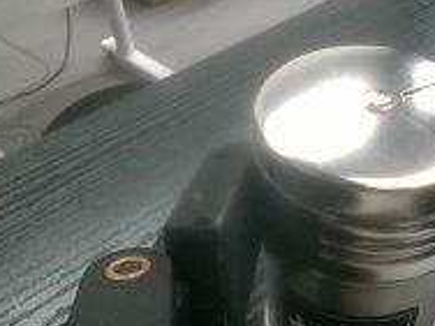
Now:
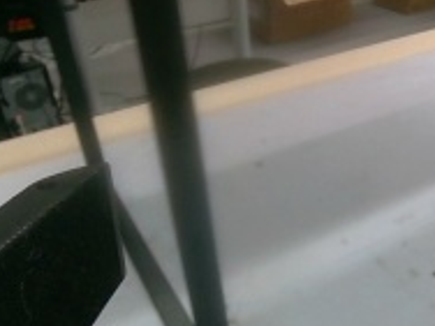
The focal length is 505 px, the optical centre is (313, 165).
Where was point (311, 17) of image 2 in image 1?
out of view
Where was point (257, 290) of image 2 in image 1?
out of view
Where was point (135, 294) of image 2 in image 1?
out of view
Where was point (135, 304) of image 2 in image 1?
out of view
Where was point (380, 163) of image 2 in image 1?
out of view
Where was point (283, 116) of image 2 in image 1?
out of view
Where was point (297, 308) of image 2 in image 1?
out of view
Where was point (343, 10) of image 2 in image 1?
out of view
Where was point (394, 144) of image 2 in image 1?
out of view
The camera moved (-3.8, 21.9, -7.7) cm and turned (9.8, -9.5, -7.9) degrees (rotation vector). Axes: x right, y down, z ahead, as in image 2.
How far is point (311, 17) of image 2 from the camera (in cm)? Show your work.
Same point in image 1: out of view, so can't triangulate
Depth by eye ≈ 246.2 cm
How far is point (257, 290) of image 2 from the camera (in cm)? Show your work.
Same point in image 1: out of view, so can't triangulate
Depth by eye ≈ 26.9 cm
